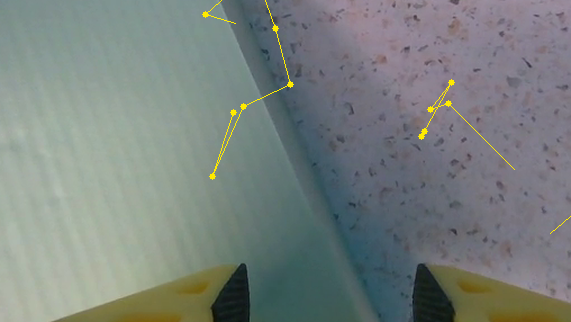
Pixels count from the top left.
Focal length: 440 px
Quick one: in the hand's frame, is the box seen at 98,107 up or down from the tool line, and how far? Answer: up by 1.2 inches
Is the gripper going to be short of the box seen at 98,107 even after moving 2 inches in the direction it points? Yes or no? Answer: no
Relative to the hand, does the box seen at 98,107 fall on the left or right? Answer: left
